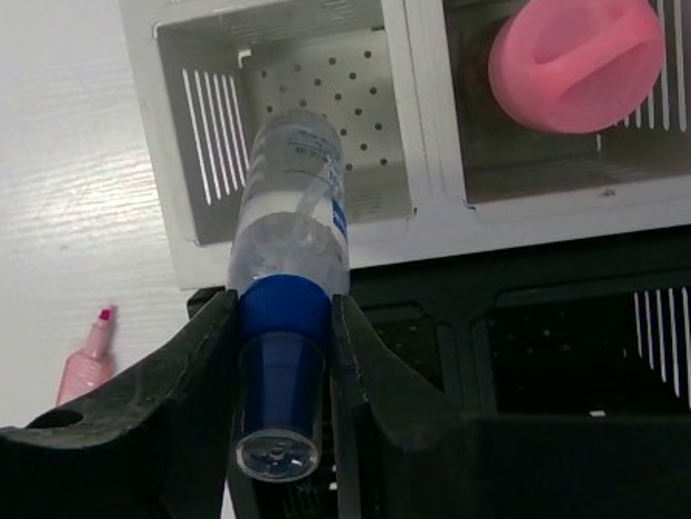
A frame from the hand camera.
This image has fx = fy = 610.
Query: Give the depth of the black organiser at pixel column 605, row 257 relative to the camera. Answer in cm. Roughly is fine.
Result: 20 cm
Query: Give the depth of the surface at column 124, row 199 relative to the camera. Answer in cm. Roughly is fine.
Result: 34 cm
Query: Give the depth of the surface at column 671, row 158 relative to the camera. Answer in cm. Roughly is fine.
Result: 20 cm
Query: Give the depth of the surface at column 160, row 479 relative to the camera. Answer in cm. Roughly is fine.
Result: 7 cm
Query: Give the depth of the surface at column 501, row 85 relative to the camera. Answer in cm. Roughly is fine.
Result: 18 cm
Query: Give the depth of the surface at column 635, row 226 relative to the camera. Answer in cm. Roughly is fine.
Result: 19 cm
